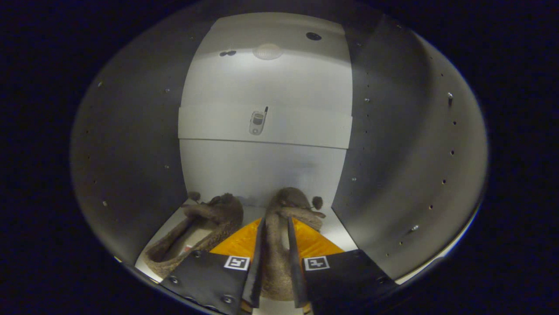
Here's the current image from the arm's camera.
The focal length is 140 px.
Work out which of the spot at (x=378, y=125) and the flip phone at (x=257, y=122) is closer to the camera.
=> the spot at (x=378, y=125)
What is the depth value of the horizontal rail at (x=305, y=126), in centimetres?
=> 24.6 cm
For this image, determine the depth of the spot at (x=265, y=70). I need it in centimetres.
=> 21.7 cm
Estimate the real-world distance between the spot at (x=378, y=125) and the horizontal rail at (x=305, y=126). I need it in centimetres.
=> 12.4 cm
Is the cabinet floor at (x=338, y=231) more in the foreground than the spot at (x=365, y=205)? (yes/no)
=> no
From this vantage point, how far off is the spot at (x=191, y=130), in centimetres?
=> 23.0 cm
